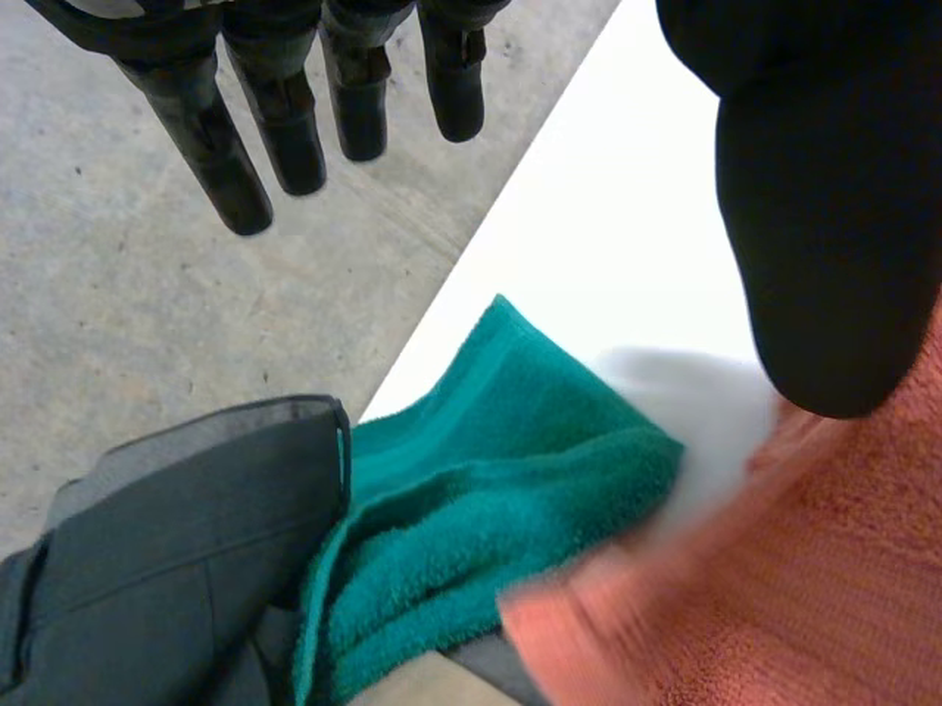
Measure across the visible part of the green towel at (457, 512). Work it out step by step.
Real size ≈ 16.9 cm
Edges: (293, 664), (601, 379)
Size in the image = √((601 − 293)² + (664 − 379)²) = 420 px
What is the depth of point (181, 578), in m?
0.186
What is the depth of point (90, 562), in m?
0.197
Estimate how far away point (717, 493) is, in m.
0.188
